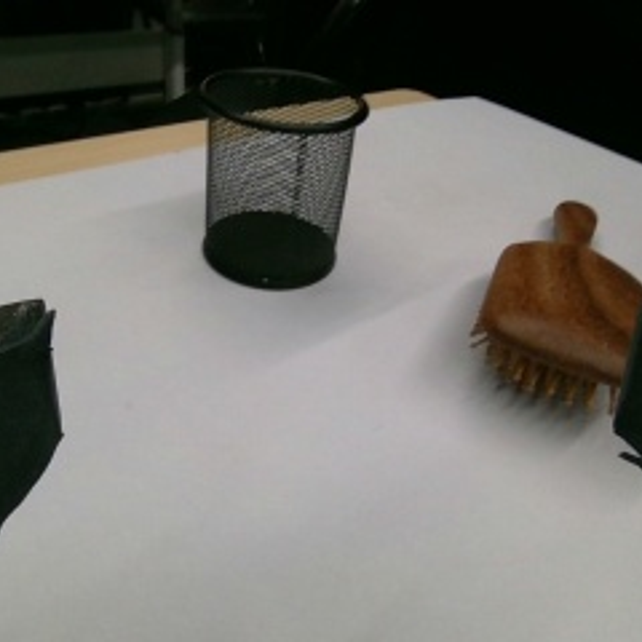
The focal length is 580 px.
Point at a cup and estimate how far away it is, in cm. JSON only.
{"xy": [276, 172], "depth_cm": 29.3}
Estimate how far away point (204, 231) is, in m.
0.38
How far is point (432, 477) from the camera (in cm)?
24.6
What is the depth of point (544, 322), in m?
0.25
